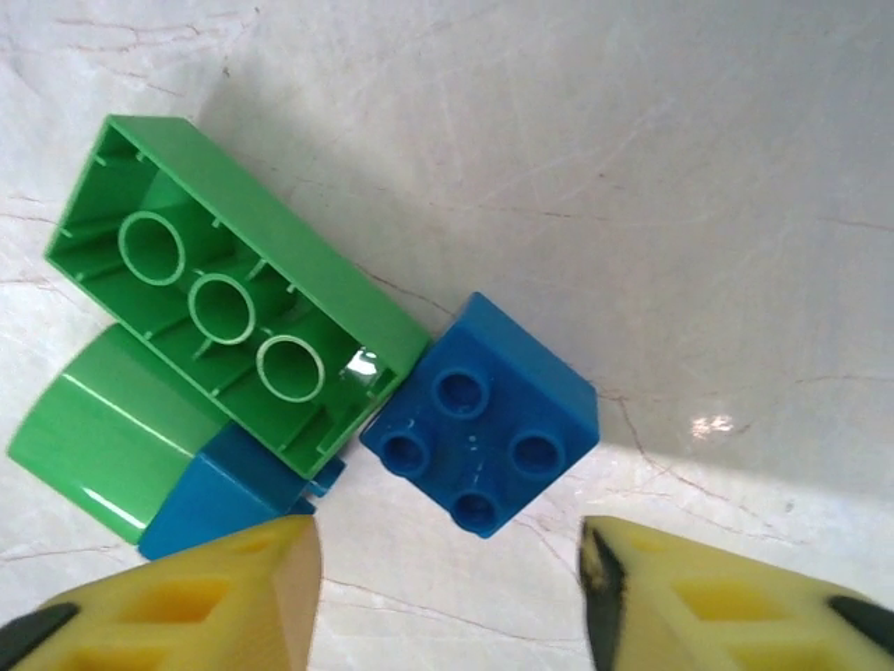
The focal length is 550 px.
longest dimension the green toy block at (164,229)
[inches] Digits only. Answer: 2.5
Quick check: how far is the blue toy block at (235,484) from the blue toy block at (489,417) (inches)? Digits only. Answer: 1.8
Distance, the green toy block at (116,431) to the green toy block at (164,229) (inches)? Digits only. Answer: 1.6
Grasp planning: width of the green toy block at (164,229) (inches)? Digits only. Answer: 1.4
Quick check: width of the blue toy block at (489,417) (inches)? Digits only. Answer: 1.1
